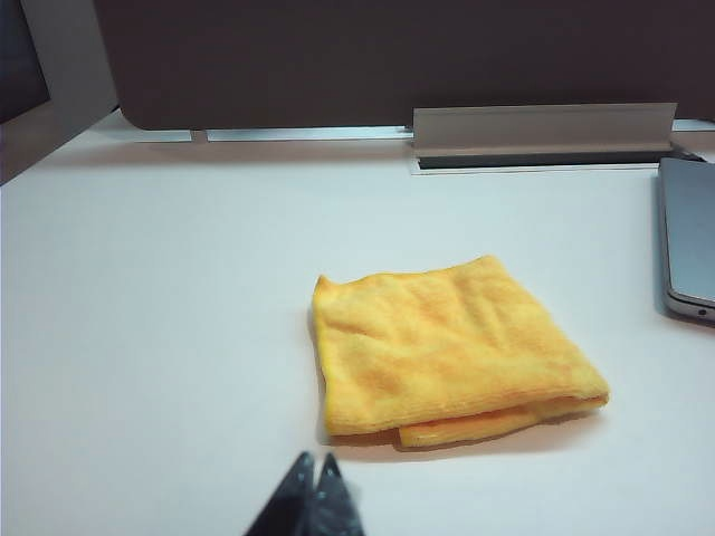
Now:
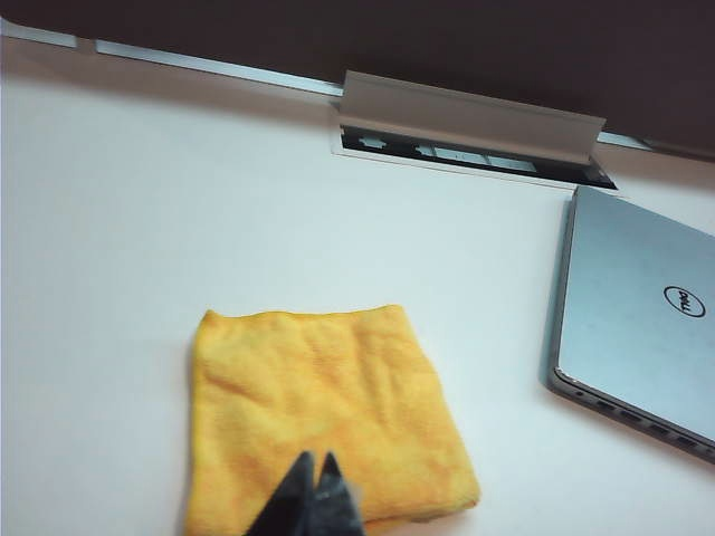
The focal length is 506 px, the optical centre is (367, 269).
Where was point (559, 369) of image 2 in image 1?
[674, 291]
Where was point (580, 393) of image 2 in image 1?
[703, 312]
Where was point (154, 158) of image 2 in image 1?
[263, 197]
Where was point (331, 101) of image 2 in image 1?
[405, 141]
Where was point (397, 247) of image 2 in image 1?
[485, 228]
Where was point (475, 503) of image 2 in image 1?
[604, 398]
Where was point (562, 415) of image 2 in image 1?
[688, 336]
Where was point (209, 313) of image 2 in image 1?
[321, 278]
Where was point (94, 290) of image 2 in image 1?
[227, 284]
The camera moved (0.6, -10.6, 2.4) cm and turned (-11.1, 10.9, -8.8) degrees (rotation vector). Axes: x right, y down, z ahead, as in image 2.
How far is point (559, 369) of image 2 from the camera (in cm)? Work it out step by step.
Same point in image 1: (674, 291)
Lens distortion: small
With the camera's turn undone = (674, 291) rotated by (11.1, -10.9, 8.8) degrees = (556, 231)
Shift in y = 231 - 369 = -138 px
Pixels from centre = 231 - 269 = -38 px
Depth = (focal length * move down - pixels from centre * move ahead) / shift = (506 * (-10.6) - (-38) * 2.4) / (-138) = (-5363.6 - (-91.2)) / (-138) = -5272.4 / (-138) = 38.2 cm
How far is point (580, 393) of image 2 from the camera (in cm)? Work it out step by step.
Same point in image 1: (703, 312)
Lens distortion: small
With the camera's turn undone = (703, 312) rotated by (11.1, -10.9, 8.8) degrees = (575, 253)
Shift in y = 253 - 393 = -140 px
Pixels from centre = 253 - 269 = -16 px
Depth = (focal length * move down - pixels from centre * move ahead) / shift = (506 * (-10.6) - (-16) * 2.4) / (-140) = (-5363.6 - (-38.4)) / (-140) = -5325.2 / (-140) = 38.0 cm
